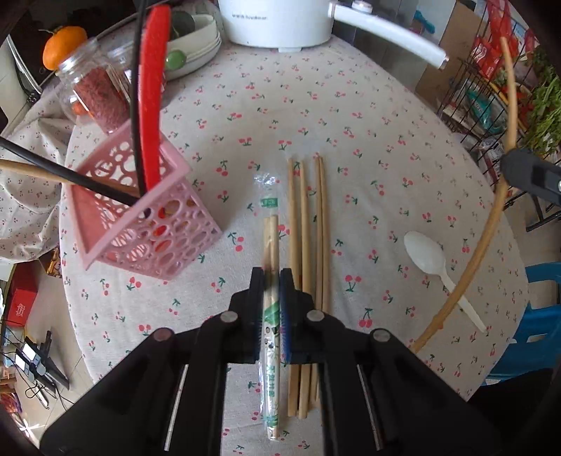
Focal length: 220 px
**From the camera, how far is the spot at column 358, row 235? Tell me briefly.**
The spot at column 358, row 235 sits 17.4 centimeters from the camera.

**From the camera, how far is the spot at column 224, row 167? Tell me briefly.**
The spot at column 224, row 167 sits 20.0 centimeters from the camera.

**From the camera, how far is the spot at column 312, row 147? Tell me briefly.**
The spot at column 312, row 147 sits 20.7 centimeters from the camera.

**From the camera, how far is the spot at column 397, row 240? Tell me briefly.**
The spot at column 397, row 240 sits 17.2 centimeters from the camera.

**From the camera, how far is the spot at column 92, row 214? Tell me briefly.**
The spot at column 92, row 214 sits 10.9 centimeters from the camera.

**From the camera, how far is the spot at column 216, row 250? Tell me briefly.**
The spot at column 216, row 250 sits 17.2 centimeters from the camera.

